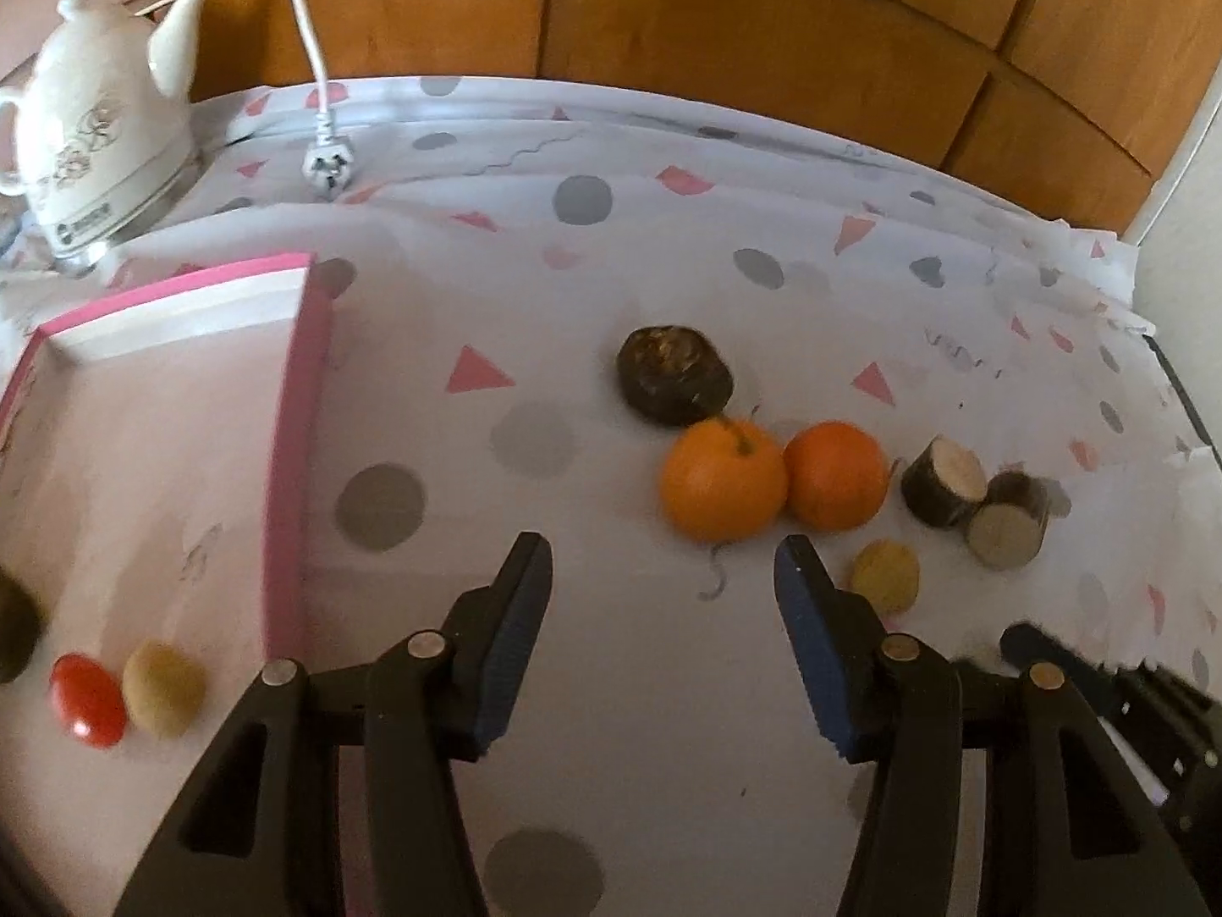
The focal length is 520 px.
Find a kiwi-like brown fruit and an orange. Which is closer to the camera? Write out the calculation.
Kiwi-like brown fruit: at (672, 376), depth ≈ 18.5 cm
Orange: at (723, 475), depth ≈ 15.3 cm
Compare the depths: 15.3 < 18.5
Answer: orange
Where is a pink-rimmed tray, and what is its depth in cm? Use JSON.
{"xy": [221, 387], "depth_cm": 15.0}
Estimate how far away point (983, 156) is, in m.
0.41
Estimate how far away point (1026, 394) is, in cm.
27.2
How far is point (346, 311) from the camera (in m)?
0.19
